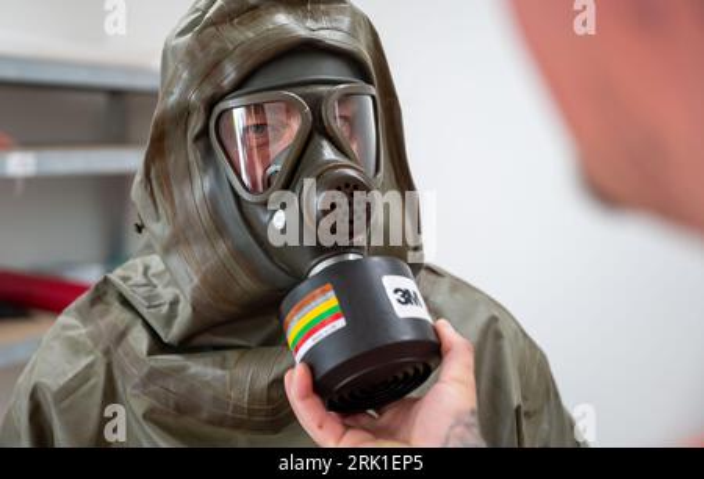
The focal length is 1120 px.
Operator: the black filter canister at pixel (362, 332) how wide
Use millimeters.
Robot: 102 mm.
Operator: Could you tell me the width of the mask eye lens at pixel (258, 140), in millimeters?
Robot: 66 mm.
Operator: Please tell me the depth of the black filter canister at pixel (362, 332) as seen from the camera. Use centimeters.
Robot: 74.9 cm.
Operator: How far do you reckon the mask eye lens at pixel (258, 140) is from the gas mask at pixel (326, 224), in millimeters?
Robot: 100 mm.
